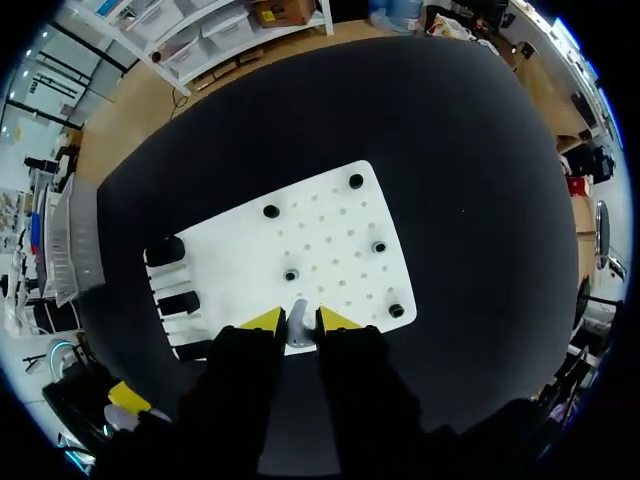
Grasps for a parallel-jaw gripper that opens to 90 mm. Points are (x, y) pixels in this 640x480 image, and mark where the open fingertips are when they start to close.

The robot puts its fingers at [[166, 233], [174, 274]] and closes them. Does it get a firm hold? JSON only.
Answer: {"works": true}

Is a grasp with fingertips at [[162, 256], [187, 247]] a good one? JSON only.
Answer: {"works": false, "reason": "finger_hits_object"}

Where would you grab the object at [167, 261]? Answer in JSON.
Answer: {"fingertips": [[166, 234], [175, 273]]}

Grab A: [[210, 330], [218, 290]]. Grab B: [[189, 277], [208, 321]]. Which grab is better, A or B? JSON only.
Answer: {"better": "B", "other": "misses"}

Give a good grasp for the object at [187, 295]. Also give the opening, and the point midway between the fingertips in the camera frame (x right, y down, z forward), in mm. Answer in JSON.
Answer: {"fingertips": [[192, 276], [207, 321]], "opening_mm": 51, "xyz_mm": [-115, 70, 197]}

